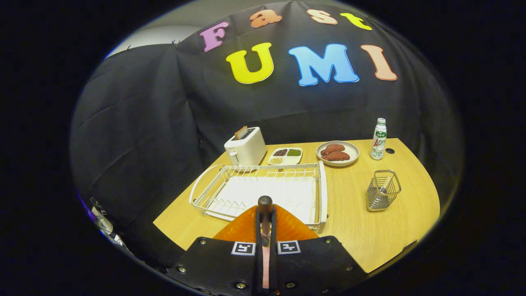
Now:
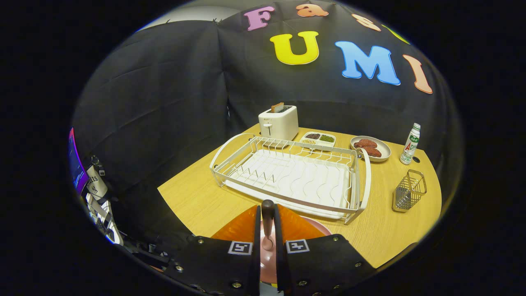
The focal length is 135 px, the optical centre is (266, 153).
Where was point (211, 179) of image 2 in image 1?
[195, 209]
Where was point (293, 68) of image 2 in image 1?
[251, 87]
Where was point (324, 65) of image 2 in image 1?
[280, 77]
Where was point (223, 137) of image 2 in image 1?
[200, 166]
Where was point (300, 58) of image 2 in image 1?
[256, 75]
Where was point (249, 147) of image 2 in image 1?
[221, 177]
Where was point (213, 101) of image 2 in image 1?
[183, 132]
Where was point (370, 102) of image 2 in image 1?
[331, 106]
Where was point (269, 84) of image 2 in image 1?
[231, 108]
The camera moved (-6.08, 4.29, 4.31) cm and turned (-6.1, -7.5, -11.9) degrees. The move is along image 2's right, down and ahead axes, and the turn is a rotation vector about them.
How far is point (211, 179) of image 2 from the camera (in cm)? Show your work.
Match in image 1: (195, 209)
Lens distortion: too large to triangulate
Depth ≈ 42.9 cm
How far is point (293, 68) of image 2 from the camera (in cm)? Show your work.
Match in image 1: (251, 87)
Lens distortion: too large to triangulate
Depth ≈ 63.8 cm
